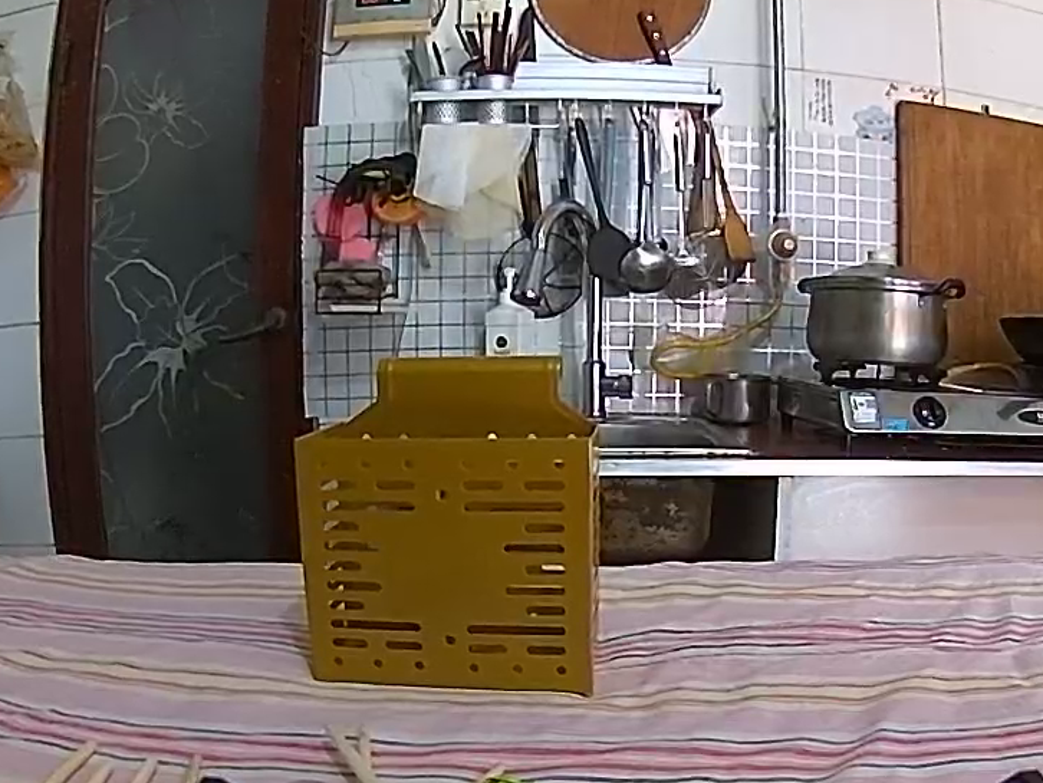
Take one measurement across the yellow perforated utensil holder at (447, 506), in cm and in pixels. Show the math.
Actual size ≈ 15.1 cm
Opposite edges: (301, 522), (595, 526)
Apparent size = √((595 - 301)² + (526 - 522)²) = 294 px
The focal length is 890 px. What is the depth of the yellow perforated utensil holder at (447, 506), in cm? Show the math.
Distance from the camera = focal length × actual size / apparent size = 890 × 15.1 / 294 = 45.7 cm
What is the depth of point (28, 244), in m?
1.574
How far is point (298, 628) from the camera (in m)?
0.512
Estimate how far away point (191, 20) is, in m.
1.518
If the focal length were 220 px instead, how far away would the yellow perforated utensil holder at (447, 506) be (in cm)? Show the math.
Distance from the camera = focal length × actual size / apparent size = 220 × 15.1 / 294 = 11.3 cm
